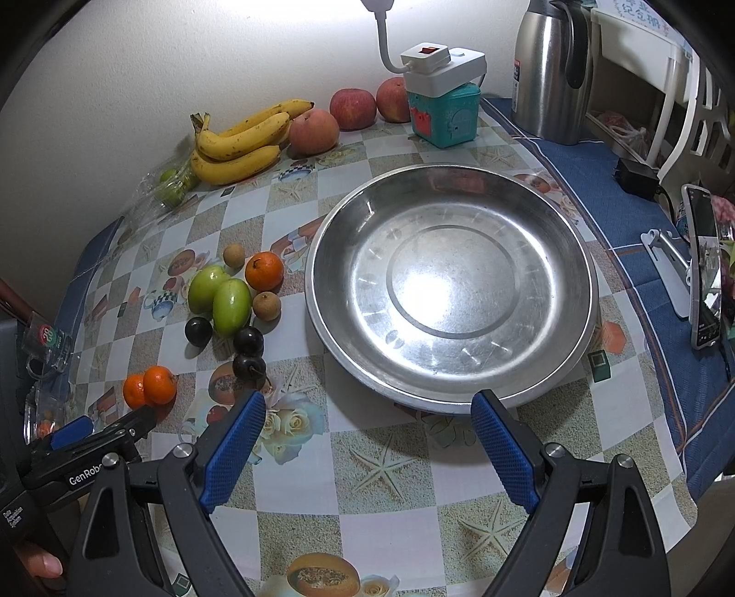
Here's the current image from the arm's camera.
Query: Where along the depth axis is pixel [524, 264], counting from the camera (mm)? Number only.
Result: 218
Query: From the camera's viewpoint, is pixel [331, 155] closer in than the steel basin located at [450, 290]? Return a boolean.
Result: False
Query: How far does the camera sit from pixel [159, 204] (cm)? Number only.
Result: 43
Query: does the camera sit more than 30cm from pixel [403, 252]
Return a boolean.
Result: False
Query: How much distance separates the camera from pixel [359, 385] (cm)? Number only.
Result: 20
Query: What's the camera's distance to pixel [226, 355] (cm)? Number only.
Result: 24
